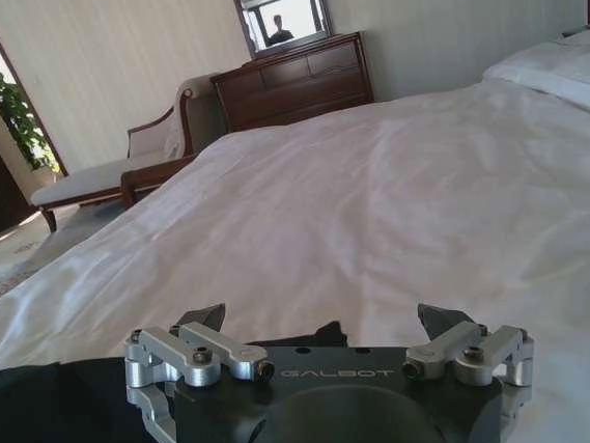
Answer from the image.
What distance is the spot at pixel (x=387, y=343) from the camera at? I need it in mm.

The spot at pixel (x=387, y=343) sits about 356 millimeters away.

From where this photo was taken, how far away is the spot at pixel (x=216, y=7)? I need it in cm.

The depth is 329.8 centimeters.

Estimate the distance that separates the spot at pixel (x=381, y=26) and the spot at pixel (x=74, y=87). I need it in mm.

Straight line: 2872 millimeters.

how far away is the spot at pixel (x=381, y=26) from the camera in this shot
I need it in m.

Roughly 3.113 meters from the viewpoint.

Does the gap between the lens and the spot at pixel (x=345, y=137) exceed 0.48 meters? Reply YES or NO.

YES

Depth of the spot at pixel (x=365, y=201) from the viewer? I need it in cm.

About 64.5 centimeters.

